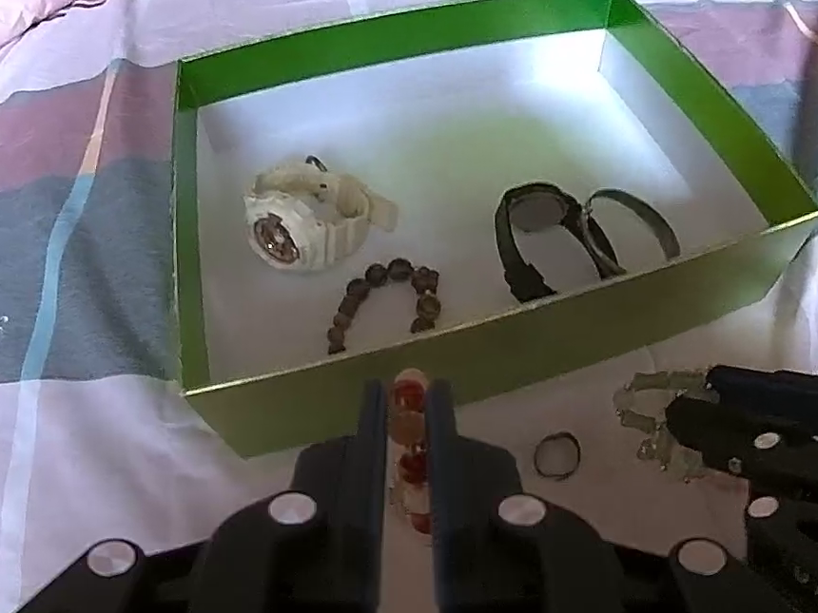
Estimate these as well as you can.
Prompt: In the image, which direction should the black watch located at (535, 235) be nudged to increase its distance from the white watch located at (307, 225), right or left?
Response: Right.

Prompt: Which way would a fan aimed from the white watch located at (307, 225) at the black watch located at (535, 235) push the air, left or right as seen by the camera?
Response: Right.

